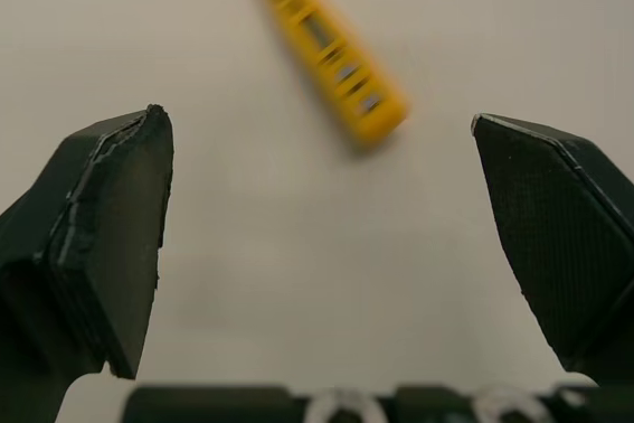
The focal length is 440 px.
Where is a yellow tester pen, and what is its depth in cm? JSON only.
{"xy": [369, 104], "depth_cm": 15.1}
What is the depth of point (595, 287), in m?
0.06
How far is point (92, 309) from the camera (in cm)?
5.8
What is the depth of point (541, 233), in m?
0.07
